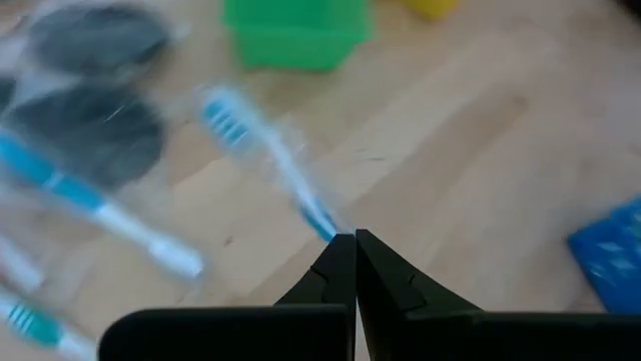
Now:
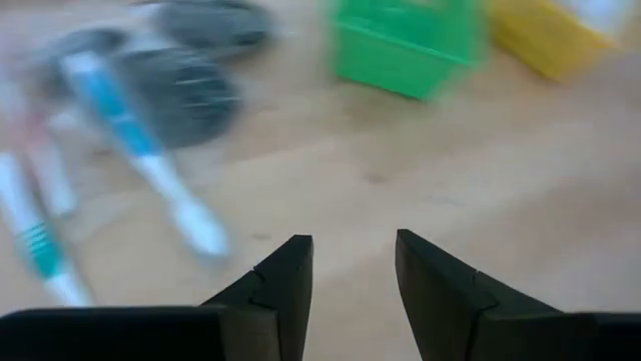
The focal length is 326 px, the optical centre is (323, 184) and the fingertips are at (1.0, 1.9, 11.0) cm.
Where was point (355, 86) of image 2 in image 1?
[266, 72]
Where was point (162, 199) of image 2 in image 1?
[129, 242]
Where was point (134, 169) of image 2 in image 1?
[89, 224]
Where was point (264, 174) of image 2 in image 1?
[210, 187]
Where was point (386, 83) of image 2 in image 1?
[294, 65]
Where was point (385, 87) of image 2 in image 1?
[294, 68]
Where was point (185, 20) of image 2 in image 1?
[70, 47]
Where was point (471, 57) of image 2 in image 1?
[365, 31]
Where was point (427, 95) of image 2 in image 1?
[334, 67]
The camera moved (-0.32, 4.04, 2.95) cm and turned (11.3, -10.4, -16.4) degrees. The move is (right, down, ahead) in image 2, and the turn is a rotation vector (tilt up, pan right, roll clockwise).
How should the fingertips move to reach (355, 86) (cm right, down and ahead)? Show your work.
Same point in image 1: (266, 72)
Lens distortion: small
Without the rotation = (266, 72) rotated by (-11.3, 10.4, 16.4) degrees = (350, 137)
Parallax in y = 137 - 86 = 51 px
Pixels from centre = 137 - 184 = -47 px
Depth = (focal length · move down - pixels from centre · move ahead) / parallax = (326 · 4.04 - (-47) · 2.95) / 51 = (1317.04 - (-138.65)) / 51 = 1455.69 / 51 = 28.5 cm
Right of the camera = (x - centre x) · depth / focal length = (355 - 323) · 28.5 / 326 = 2.8 cm
Down from the camera = (y - centre y) · depth / focal length = (86 - 184) · 28.5 / 326 = -8.6 cm
From the fingertips = (right, down, depth) - fingertips = (2.8, -8.6, 28.5) - (1.0, 1.9, 11.0) = (1.8, -10.5, 17.5) cm
Is that point where the fingertips would close? no
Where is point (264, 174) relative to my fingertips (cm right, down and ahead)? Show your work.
Same point in image 1: (210, 187)
Lens distortion: small
Without the rotation = (210, 187) rotated by (-11.3, 10.4, 16.4) degrees = (266, 227)
Parallax in y = 227 - 174 = 53 px
Pixels from centre = 227 - 184 = 43 px
Depth = (focal length · move down - pixels from centre · move ahead) / parallax = (326 · 4.04 - 43 · 2.95) / 53 = (1317.04 - 126.85) / 53 = 1190.19 / 53 = 22.5 cm
Right of the camera = (x - centre x) · depth / focal length = (264 - 323) · 22.5 / 326 = -4.1 cm
Down from the camera = (y - centre y) · depth / focal length = (174 - 184) · 22.5 / 326 = -0.7 cm
From the fingertips = (right, down, depth) - fingertips = (-4.1, -0.7, 22.5) - (1.0, 1.9, 11.0) = (-5.1, -2.6, 11.5) cm
Is that point where the fingertips would close? no
